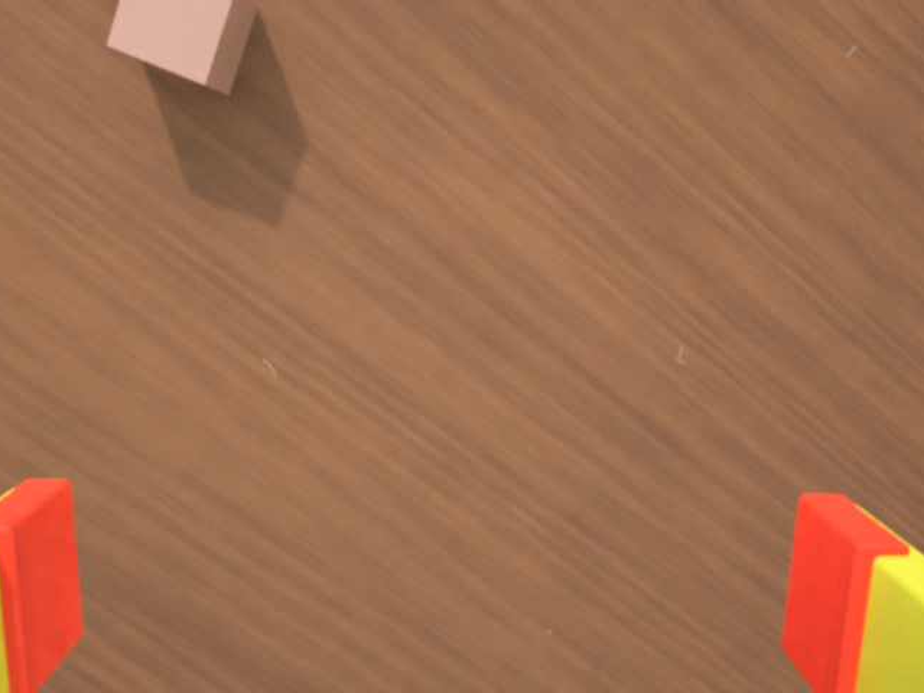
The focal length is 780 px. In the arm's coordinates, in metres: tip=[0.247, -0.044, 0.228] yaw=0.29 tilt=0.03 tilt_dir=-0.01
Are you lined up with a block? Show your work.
Block: at (186, 36)
Spot straight below the gripper: (423, 352)
Gap right in the image ~ -0.065 m
Gap up in the image ~ 0.091 m
Image right, in the arm's axes = (cos(yaw), sin(yaw)) = (cos(0.29), sin(0.29)) = (0.958, 0.286)
Image up, in the arm's axes = (-sin(yaw), cos(yaw)) = (-0.286, 0.958)
Move = gap right * image right + gap up * image up = -0.065 * (0.958, 0.286) + 0.091 * (-0.286, 0.958) = (-0.088, 0.069) m
Target = tip + move = (0.247, -0.044) + (-0.088, 0.069) = (0.159, 0.025) m
Distance to move = sqrt((-0.088)**2 + 0.069**2) = 0.112 m
Lined up (within 0.02 m)? 0.112 >= 0.02, so no
